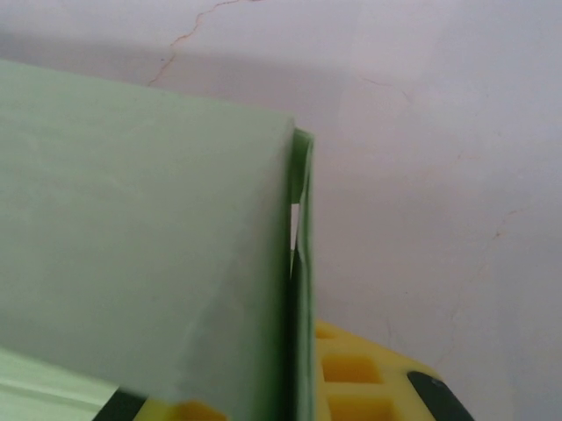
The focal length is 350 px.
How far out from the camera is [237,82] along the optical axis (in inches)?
6.43

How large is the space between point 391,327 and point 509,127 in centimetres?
10.4

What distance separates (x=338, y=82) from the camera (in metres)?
0.162

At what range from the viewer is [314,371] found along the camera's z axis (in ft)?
0.211

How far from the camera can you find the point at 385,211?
0.143m

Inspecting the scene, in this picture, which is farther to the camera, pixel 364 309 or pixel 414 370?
pixel 364 309

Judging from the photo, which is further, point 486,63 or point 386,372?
point 486,63

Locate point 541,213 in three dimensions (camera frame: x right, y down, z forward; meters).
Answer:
(0.108, 0.001, 0.141)

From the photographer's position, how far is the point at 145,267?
0.129 meters

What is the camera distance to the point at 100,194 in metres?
0.142

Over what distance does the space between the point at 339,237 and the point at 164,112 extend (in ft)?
0.322

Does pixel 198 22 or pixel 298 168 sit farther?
pixel 198 22

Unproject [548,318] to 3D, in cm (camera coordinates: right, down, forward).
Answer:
(10.1, 4.1, 12.9)

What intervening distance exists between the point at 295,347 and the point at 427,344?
7.8 centimetres

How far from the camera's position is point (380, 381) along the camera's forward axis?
0.197ft

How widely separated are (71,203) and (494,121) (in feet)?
0.610

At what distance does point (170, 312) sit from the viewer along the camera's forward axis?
12.6 cm

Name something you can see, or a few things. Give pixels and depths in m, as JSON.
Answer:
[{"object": "doubled green wall", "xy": [133, 238], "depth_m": 0.133}]
